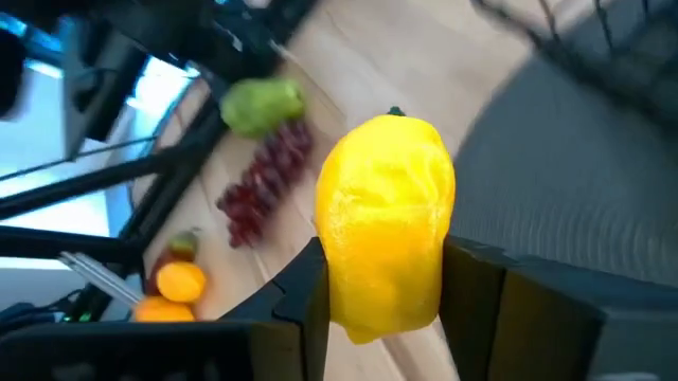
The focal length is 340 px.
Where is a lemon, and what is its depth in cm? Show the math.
Pixel: (385, 188)
Opposite edges: (385, 115), (385, 334)
Size in pixels = 334 - 115 = 219 px
True size ~ 6.1 cm
Distance from the camera = focal length * true size / size in pixels = 340 * 6.1 / 219 = 9.5 cm
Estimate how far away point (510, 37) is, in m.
0.27
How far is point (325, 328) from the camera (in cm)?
8.6
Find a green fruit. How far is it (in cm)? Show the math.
Pixel: (262, 102)
Opposite edges: (220, 110), (304, 106)
Size in pixels = sqrt((304 - 220)**2 + (110 - 106)**2) = 84 px
True size ~ 10.1 cm
Distance from the camera = focal length * true size / size in pixels = 340 * 10.1 / 84 = 40.9 cm
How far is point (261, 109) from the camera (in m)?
0.38
